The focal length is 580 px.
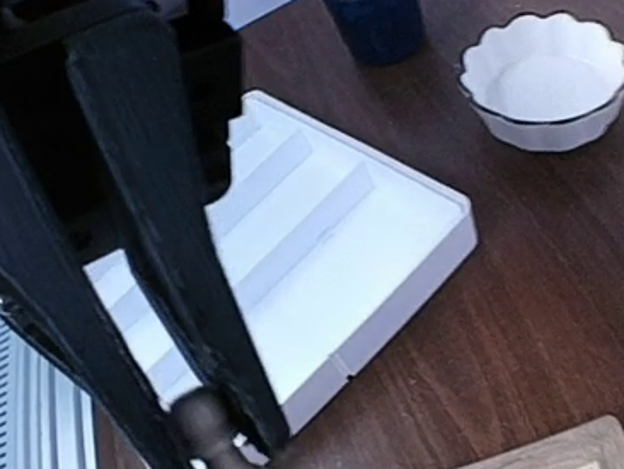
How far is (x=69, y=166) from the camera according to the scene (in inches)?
4.57

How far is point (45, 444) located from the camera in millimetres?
430

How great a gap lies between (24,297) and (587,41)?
1.581 feet

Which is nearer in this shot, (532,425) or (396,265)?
(532,425)

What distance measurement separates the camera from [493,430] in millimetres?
320

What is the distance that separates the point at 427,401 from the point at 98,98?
12.13 inches

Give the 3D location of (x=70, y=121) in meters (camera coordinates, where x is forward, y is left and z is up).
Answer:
(0.107, 0.048, 0.023)

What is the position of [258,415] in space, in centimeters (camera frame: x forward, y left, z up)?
(8.4, 0.8, -2.7)

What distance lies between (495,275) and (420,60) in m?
0.255

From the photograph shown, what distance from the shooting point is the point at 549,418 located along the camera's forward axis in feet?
1.019

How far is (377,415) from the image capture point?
353 millimetres

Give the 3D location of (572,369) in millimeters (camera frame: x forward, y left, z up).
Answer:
(322, -159, -80)

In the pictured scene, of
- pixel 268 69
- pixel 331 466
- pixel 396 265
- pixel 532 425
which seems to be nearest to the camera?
pixel 532 425

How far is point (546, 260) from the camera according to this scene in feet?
1.224

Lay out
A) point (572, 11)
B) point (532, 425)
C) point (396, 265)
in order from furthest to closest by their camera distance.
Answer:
point (572, 11) → point (396, 265) → point (532, 425)

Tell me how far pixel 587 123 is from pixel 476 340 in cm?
17.7

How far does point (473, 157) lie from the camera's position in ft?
1.472

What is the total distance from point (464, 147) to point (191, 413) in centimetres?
41.3

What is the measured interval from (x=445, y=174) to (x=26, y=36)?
392 mm

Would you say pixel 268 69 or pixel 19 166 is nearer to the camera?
pixel 19 166

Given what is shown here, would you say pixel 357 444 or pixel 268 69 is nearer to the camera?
pixel 357 444

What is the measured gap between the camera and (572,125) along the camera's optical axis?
0.381 metres

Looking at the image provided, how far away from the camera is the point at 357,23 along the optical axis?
0.517 metres
